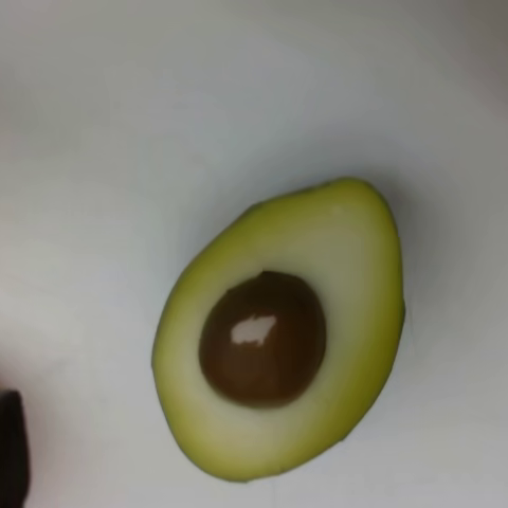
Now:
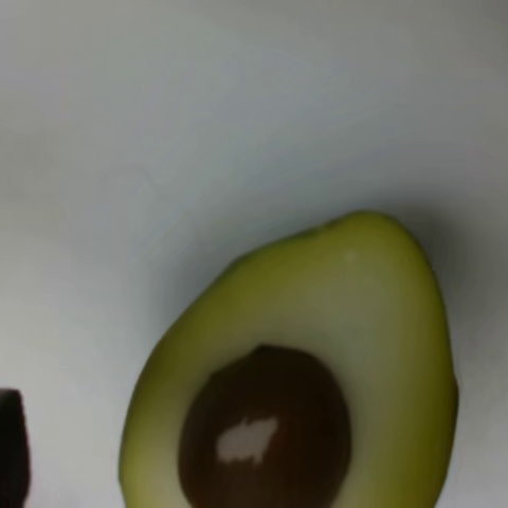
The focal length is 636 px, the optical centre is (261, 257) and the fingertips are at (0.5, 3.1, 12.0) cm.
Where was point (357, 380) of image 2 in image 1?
[333, 299]
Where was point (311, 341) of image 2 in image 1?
[302, 269]
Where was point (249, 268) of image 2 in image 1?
[261, 214]
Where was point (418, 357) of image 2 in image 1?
[378, 284]
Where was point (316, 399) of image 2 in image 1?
[304, 307]
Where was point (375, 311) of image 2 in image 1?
[350, 250]
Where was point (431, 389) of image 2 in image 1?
[386, 308]
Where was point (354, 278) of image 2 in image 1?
[337, 226]
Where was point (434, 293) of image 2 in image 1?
[394, 240]
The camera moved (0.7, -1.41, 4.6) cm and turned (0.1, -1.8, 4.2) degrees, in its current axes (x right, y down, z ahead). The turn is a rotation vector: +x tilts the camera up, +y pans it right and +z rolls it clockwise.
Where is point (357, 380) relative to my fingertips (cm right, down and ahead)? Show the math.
In image 1: (333, 299)
Lens distortion: small
With the camera's turn undone = (333, 299) rotated by (-0.1, 1.8, -4.2) degrees = (356, 294)
Disparity in y = 294 − 380 = -86 px
Pixels from centre = 294 − 257 = 37 px
Depth = (focal length × move down − pixels from centre × move ahead) / disparity = (636 × (-1.41) − 37 × 4.6) / (-86) = (-896.76 − 170.2) / (-86) = -1066.96 / (-86) = 12.4 cm
Right of the camera = (x − centre x) × depth / focal length = (357 − 261) × 12.4 / 636 = 1.9 cm
Down from the camera = (y − centre y) × depth / focal length = (380 − 257) × 12.4 / 636 = 2.4 cm
Offset = (right, down, depth) − fingertips = (1.9, 2.4, 12.4) − (0.5, 3.1, 12.0) = (1.4, -0.7, 0.4) cm
Between the fingers? maybe
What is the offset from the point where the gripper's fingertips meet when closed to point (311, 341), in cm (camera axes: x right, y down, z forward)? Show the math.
In image 1: (302, 269)
Lens distortion: small
With the camera's turn undone = (302, 269) rotated by (-0.1, 1.8, -4.2) degrees = (323, 266)
Disparity in y = 266 − 341 = -75 px
Pixels from centre = 266 − 257 = 9 px
Depth = (focal length × move down − pixels from centre × move ahead) / disparity = (636 × (-1.41) − 9 × 4.6) / (-75) = (-896.76 − 41.4) / (-75) = -938.16 / (-75) = 12.5 cm
Right of the camera = (x − centre x) × depth / focal length = (311 − 261) × 12.5 / 636 = 1.0 cm
Down from the camera = (y − centre y) × depth / focal length = (341 − 257) × 12.5 / 636 = 1.7 cm
Offset = (right, down, depth) − fingertips = (1.0, 1.7, 12.5) − (0.5, 3.1, 12.0) = (0.5, -1.4, 0.5) cm
Between the fingers? maybe
